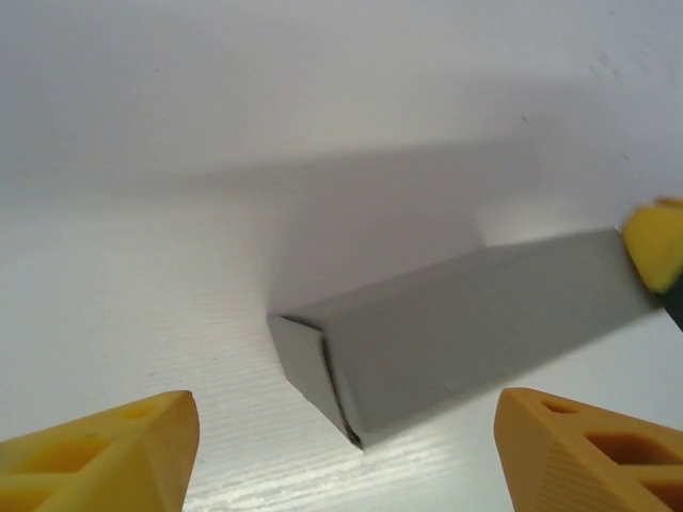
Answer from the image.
The spot at pixel <534, 489> and the spot at pixel <74, 105>: which one is nearer to the camera? Tell me briefly.
=> the spot at pixel <534, 489>
am i right that the spot at pixel <245, 251> is further from camera than the spot at pixel <568, 222>
=> No
Camera-to-spot at pixel <508, 41> range? Tell me briefly.
=> Around 30.3 centimetres.
